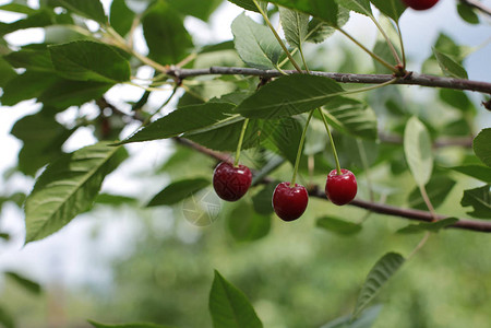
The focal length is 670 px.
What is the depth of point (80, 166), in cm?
43.0
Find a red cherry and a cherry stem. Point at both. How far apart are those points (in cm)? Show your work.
Red cherry: at (289, 201), depth ~ 34.0 cm
Cherry stem: at (300, 149), depth ~ 35.0 cm
Difference in the image plane ~ 2.8 cm
Depth difference = 35.0 - 34.0 = 1.0 cm
Distance = sqrt(difference in the image plane**2 + depth difference**2) = sqrt(2.8**2 + 1.0**2) = 3.0 cm
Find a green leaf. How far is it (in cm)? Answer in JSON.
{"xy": [184, 121], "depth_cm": 31.5}
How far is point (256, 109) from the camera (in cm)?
29.6
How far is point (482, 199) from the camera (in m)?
0.389
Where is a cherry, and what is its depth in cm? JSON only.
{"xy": [231, 180], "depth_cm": 34.8}
